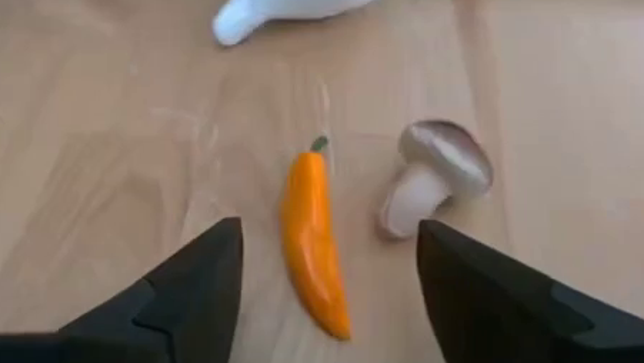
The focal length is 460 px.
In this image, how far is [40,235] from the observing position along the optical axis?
5.07 inches

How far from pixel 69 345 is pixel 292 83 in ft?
0.48

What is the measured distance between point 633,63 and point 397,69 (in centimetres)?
9.5

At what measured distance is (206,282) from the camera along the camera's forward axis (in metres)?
0.07

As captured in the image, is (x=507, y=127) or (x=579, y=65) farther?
(x=579, y=65)

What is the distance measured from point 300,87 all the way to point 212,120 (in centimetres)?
3.5

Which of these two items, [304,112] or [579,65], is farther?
[579,65]

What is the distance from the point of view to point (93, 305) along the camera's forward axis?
119 millimetres

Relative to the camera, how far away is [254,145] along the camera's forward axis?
0.15 meters

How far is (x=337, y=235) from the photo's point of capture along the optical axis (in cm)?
13.6

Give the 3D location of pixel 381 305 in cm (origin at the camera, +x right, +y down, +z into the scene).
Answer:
(1.5, 3.2, 12.5)

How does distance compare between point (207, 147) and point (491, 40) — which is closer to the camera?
point (207, 147)

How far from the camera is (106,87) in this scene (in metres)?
0.17

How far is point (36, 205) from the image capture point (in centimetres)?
13.5

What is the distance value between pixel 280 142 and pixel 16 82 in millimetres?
104

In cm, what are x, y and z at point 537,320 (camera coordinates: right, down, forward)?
(3.0, 1.9, 6.7)

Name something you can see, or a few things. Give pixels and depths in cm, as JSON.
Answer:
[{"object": "counter", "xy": [44, 159], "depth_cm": 14.5}, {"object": "mushroom", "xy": [436, 175], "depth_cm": 13.5}]

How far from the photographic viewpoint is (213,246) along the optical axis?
87 millimetres
